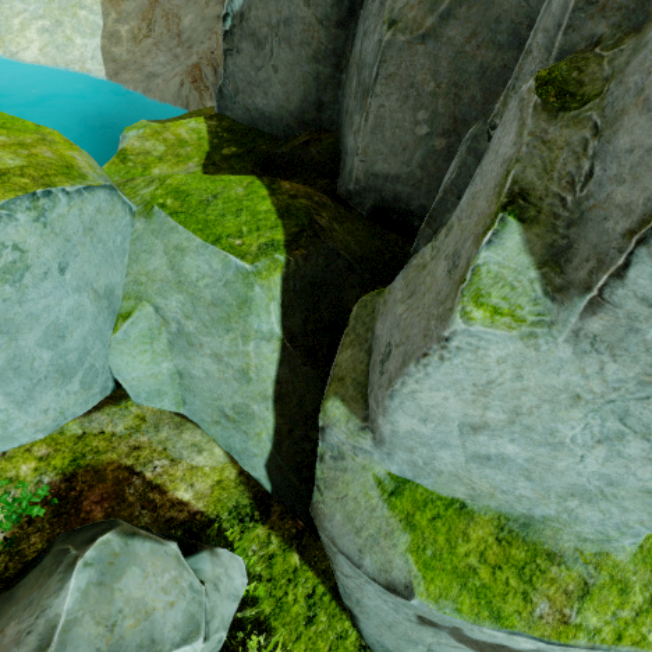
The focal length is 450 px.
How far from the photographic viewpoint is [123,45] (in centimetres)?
2557

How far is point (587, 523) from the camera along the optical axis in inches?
112

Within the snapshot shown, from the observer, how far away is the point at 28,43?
81.4 ft

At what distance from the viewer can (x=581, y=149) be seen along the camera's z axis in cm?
210

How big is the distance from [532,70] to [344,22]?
4575mm

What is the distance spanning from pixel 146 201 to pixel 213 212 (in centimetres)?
66

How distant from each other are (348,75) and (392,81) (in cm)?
146

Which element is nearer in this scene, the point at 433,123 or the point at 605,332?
the point at 605,332

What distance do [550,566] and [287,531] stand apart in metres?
2.55

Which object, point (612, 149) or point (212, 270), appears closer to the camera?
point (612, 149)

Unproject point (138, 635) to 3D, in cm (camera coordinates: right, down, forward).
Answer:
(-104, 175, 279)

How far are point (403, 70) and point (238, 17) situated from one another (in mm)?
3522

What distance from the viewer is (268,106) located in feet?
25.5

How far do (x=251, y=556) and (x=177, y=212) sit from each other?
326 centimetres

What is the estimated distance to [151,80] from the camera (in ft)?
80.1

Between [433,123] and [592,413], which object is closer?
[592,413]

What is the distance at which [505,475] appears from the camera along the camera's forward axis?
9.76 feet

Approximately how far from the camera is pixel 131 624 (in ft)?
9.14

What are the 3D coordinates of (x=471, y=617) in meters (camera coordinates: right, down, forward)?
(0.97, 1.91, 2.98)

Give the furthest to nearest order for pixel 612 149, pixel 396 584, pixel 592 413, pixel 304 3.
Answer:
1. pixel 304 3
2. pixel 396 584
3. pixel 592 413
4. pixel 612 149

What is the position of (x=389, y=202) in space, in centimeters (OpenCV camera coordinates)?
(93, -179, 625)

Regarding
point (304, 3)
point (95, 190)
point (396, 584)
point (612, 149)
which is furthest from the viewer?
point (304, 3)

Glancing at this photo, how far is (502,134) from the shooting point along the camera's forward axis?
2.58 meters
